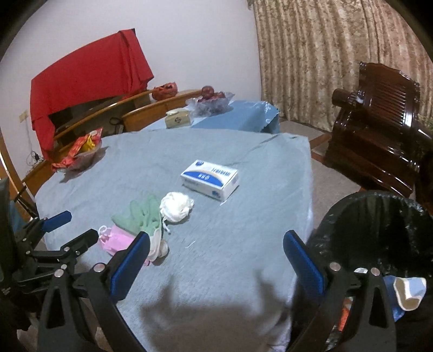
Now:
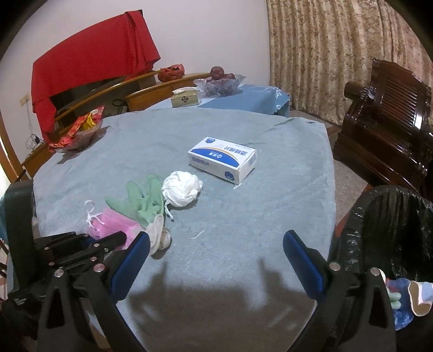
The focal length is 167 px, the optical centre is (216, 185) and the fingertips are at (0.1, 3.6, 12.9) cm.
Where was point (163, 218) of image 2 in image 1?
[161, 231]
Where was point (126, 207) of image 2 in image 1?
[130, 224]
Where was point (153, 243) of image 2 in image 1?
[153, 251]
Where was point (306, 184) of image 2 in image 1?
[284, 198]
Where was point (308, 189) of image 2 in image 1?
[284, 203]
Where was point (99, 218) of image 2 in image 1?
[107, 234]
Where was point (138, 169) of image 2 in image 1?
[138, 189]
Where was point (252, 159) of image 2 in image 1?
[235, 178]
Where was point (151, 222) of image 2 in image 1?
[151, 236]
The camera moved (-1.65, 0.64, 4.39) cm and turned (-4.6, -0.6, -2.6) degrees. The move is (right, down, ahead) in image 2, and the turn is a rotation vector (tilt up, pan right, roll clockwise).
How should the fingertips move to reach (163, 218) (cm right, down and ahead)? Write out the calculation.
Same point in image 1: (161, 231)
Lens distortion: small
Without the rotation = (161, 231) rotated by (4.6, 0.6, 2.6) degrees = (162, 214)
Disparity in y = 214 - 218 = -4 px, too small to triangulate
Depth ≈ 18.1 cm
Right of the camera ≈ -6.1 cm
Down from the camera ≈ 3.9 cm
Offset = (right, down, depth) - fingertips = (-6.1, 3.9, 18.1) - (0.1, 3.6, 12.9) = (-6.2, 0.3, 5.2) cm
Between the fingers? no
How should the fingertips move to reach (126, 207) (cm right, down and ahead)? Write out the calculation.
Same point in image 1: (130, 224)
Lens distortion: too large to triangulate
Depth ≈ 20.6 cm
Right of the camera ≈ -12.5 cm
Down from the camera ≈ 3.1 cm
Offset = (right, down, depth) - fingertips = (-12.5, 3.1, 20.6) - (0.1, 3.6, 12.9) = (-12.6, -0.5, 7.7) cm
Between the fingers? no
